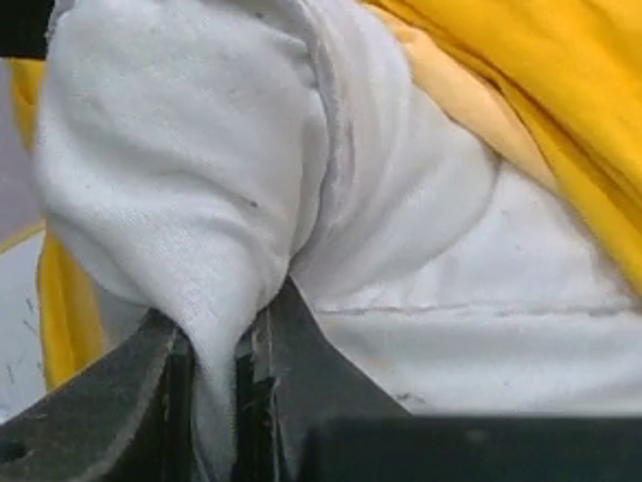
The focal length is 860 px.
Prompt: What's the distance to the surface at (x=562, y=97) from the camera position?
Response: 17.2 centimeters

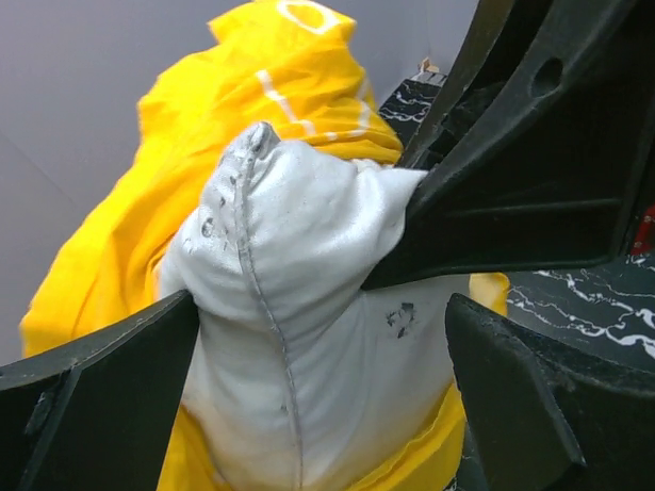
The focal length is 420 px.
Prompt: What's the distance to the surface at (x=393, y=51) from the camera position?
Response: 90.3 centimeters

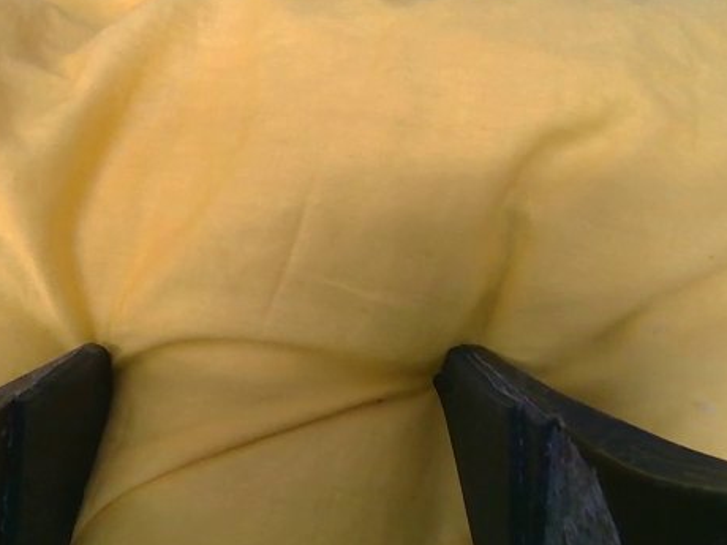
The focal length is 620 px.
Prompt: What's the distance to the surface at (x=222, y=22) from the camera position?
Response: 15.1 centimeters

